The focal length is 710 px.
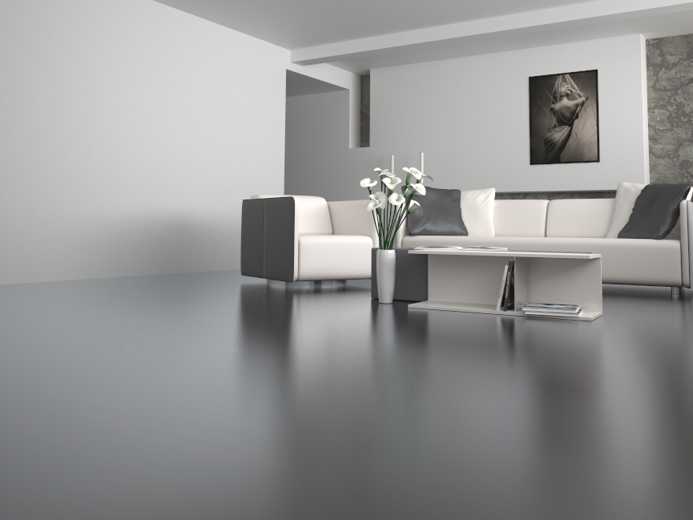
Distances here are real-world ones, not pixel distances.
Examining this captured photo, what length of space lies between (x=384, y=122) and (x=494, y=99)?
146 centimetres

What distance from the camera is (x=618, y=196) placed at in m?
5.72

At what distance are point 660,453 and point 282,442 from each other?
0.74 metres

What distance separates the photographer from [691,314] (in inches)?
152

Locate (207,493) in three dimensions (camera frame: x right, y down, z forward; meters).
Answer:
(-0.23, 0.38, 1.20)

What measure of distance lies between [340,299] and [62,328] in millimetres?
1818

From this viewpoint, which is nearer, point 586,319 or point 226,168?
point 586,319

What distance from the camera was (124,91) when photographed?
19.6 feet

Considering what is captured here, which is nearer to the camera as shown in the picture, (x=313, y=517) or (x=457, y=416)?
(x=313, y=517)

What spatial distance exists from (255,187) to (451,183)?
239 centimetres

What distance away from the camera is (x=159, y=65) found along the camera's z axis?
247 inches

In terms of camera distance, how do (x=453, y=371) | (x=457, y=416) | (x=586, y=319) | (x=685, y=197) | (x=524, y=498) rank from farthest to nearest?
(x=685, y=197) → (x=586, y=319) → (x=453, y=371) → (x=457, y=416) → (x=524, y=498)

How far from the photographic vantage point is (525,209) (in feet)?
20.0

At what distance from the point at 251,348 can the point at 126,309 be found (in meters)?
1.37

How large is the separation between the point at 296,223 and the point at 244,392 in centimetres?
316

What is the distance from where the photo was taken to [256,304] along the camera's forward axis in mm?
4027

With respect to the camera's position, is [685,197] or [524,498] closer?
[524,498]

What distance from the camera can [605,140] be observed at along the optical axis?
7.46m

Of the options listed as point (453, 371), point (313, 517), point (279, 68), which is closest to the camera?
point (313, 517)

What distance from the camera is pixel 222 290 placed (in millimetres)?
4906

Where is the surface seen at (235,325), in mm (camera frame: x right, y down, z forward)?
(-490, 286, 3173)

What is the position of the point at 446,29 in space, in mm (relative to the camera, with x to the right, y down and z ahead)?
(1017, -2324, 6929)

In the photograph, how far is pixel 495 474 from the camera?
1.32 meters
